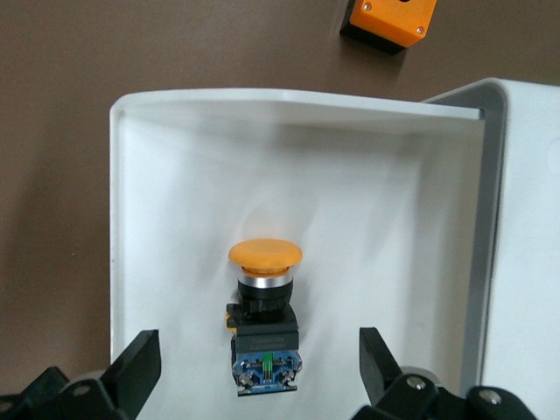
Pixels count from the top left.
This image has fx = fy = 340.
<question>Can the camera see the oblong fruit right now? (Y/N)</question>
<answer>N</answer>
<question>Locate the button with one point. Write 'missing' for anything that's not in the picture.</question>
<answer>column 265, row 317</answer>
